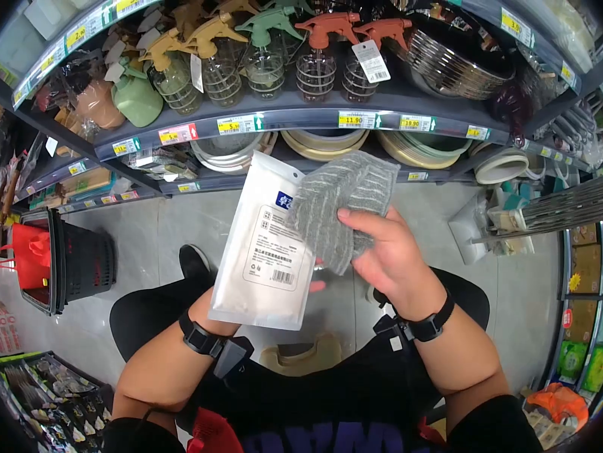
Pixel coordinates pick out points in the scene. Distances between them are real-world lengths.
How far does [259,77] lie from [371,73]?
236mm

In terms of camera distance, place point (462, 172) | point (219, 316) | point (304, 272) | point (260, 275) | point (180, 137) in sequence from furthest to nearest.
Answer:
point (462, 172) > point (180, 137) > point (304, 272) > point (260, 275) > point (219, 316)

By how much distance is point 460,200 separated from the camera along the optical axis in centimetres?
91.5

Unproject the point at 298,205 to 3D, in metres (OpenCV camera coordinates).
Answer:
(-0.003, -0.022, 0.249)

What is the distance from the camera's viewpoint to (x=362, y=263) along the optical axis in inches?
10.83

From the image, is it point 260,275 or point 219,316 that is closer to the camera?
point 219,316

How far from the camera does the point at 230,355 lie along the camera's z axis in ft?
0.825

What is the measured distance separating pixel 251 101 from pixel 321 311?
76.1 cm

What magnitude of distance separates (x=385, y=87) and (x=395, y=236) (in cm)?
35.6

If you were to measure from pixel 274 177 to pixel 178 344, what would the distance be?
26.2 centimetres

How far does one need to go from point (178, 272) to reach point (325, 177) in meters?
0.826

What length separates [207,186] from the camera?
2.572 ft

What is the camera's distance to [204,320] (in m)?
0.263

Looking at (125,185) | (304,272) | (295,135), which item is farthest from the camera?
(125,185)

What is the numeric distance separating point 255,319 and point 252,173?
178 mm

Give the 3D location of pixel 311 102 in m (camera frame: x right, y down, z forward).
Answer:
(0.021, -0.248, 0.418)

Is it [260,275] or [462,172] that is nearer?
[260,275]

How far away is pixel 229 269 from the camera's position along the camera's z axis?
246 mm

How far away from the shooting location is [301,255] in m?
0.306

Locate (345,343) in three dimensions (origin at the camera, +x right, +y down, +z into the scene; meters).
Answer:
(0.181, 0.483, 0.857)

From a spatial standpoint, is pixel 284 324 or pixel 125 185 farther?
pixel 125 185

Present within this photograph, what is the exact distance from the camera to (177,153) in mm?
622

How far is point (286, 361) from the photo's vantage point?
674 mm
